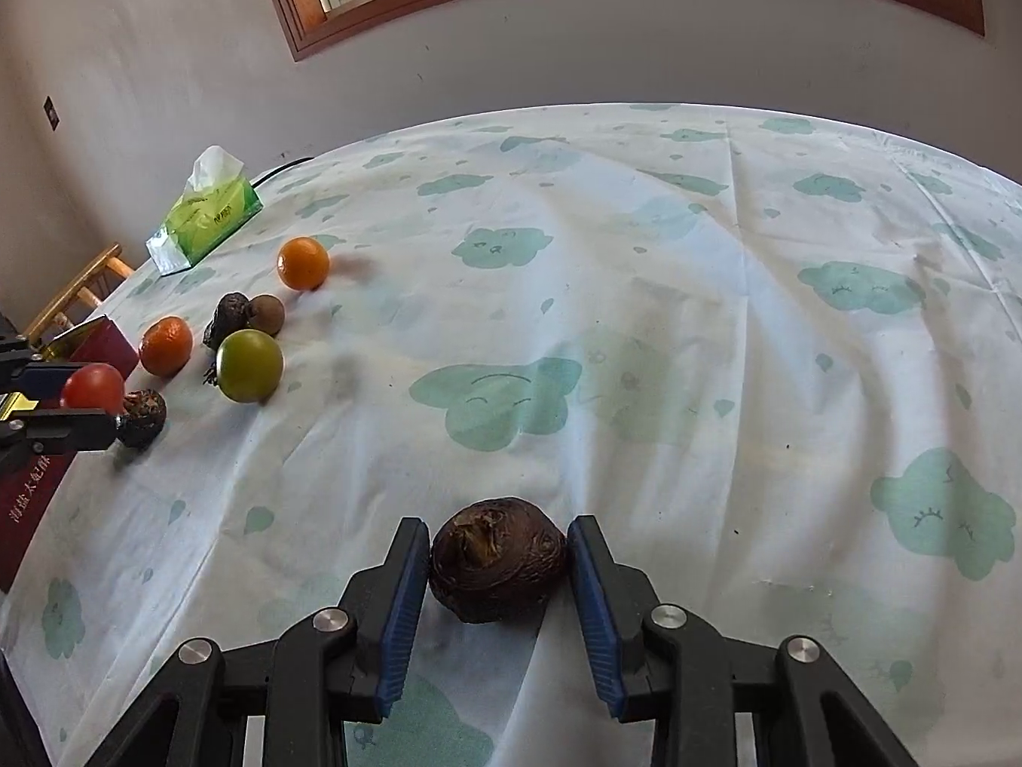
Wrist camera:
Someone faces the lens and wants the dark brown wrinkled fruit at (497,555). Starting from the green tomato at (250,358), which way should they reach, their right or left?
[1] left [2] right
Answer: [1]
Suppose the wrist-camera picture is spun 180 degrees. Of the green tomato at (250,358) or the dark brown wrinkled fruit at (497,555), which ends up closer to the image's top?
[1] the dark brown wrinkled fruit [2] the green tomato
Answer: [1]
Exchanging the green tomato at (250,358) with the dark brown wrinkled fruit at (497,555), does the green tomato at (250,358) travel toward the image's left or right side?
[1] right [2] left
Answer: [1]
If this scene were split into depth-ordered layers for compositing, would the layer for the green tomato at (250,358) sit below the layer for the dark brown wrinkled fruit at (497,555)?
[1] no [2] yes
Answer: [2]
